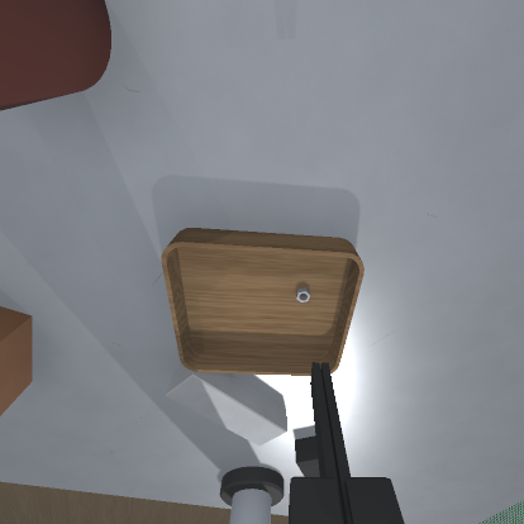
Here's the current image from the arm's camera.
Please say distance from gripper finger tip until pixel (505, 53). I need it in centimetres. 18.9 centimetres
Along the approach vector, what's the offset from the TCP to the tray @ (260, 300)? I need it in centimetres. 9.6 centimetres
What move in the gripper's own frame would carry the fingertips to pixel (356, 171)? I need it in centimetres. 2.9 centimetres to the right, 7.7 centimetres up and 9.5 centimetres forward
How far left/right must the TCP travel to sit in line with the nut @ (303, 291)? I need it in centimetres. 0.2 centimetres to the left
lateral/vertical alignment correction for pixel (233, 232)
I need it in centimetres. 5.1 centimetres to the left and 3.9 centimetres up
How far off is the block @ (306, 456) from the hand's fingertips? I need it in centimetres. 24.1 centimetres
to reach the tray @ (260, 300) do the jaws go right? Nope
